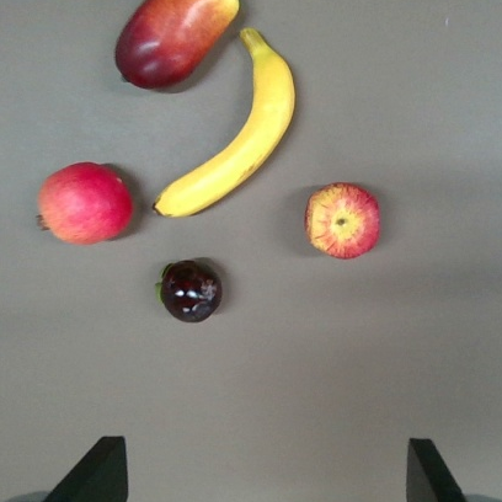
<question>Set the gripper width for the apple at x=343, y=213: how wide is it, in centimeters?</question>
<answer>6.6 cm</answer>
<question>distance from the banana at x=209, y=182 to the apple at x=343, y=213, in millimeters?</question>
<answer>127 mm</answer>
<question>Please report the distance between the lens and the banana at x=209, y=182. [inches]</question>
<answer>17.4 in</answer>
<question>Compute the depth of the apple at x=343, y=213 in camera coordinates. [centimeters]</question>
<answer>42.4 cm</answer>
